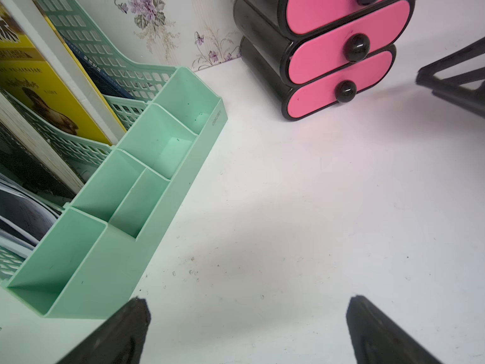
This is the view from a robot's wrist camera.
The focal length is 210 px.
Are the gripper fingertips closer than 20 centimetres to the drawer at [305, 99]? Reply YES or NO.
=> NO
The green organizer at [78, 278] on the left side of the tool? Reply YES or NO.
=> YES
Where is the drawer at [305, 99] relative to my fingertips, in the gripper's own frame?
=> The hand-frame displacement from the fingertips to the drawer at [305, 99] is 0.087 metres to the right, 0.054 metres up and 0.278 metres forward.
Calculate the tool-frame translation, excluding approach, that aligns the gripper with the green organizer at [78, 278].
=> It's 0.153 metres to the left and 0.067 metres down in the gripper's frame.
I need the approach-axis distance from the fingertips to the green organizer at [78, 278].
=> The green organizer at [78, 278]: 0.074 metres.
